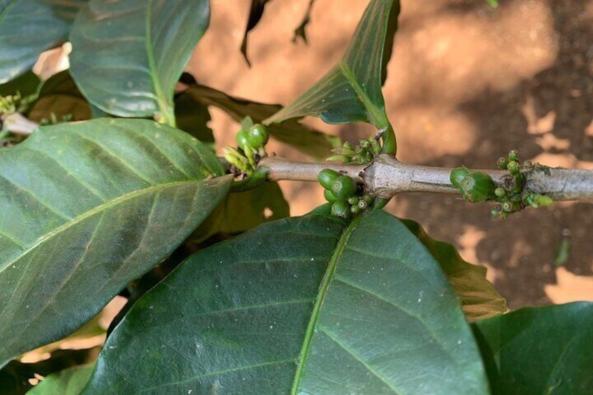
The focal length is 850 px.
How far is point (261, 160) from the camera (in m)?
0.23
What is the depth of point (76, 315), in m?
0.18
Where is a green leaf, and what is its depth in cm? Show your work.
Pixel: (298, 319)
Edges: (114, 331), (458, 305)
Size in the image = sqrt((458 - 114)^2 + (331 - 305)^2) = 345 px
Physical size ≈ 7.5 cm
Distance = focal length * physical size / size in the image = 850 * 7.5 / 345 = 18.5 cm
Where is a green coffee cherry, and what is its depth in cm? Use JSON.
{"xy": [477, 187], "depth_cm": 18.4}
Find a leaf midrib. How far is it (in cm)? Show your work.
Pixel: (320, 300)
Edges: (291, 393), (361, 215)
Size in the image = sqrt((361 - 291)^2 + (393 - 215)^2) = 191 px
Physical size ≈ 4.2 cm
Distance = focal length * physical size / size in the image = 850 * 4.2 / 191 = 18.7 cm
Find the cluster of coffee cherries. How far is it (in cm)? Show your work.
Pixel: (502, 192)
Edges: (449, 179), (551, 199)
Size in the image = sqrt((551 - 449)^2 + (199 - 179)^2) = 104 px
Physical size ≈ 2.3 cm
Distance = focal length * physical size / size in the image = 850 * 2.3 / 104 = 18.8 cm
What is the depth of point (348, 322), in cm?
18.1
